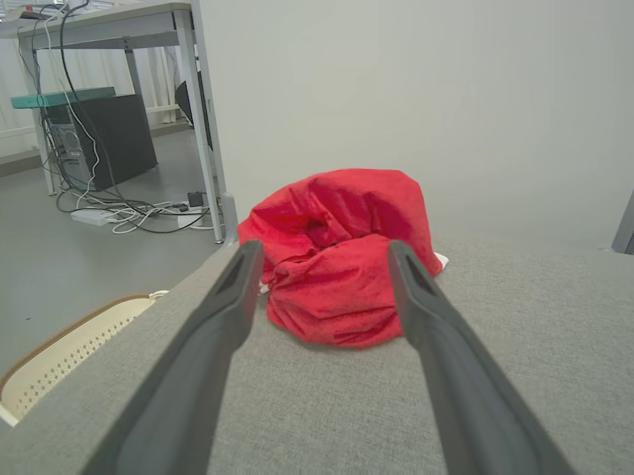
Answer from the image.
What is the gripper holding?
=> The gripper isn't holding anything.
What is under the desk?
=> a black computer tower and cables
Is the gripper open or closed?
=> open
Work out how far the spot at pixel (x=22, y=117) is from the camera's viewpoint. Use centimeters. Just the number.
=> 209.4
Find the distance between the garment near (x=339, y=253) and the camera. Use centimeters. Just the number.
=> 25.5
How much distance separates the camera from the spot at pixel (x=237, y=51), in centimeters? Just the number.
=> 76.8
